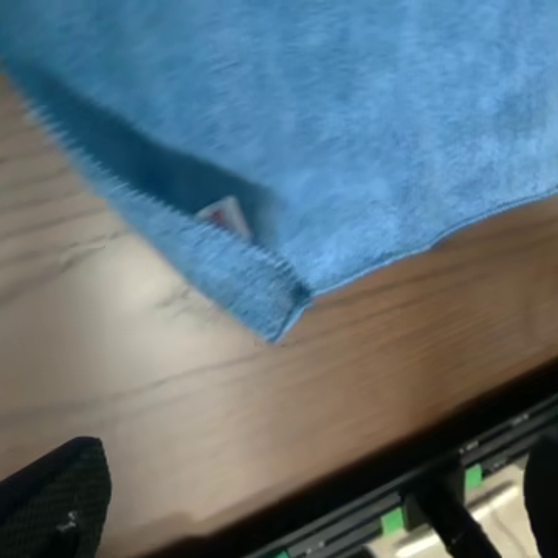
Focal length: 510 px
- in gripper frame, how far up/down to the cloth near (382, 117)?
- 1.7 in up
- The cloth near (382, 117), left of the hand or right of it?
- right
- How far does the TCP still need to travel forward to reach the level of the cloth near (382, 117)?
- ~5.4 in
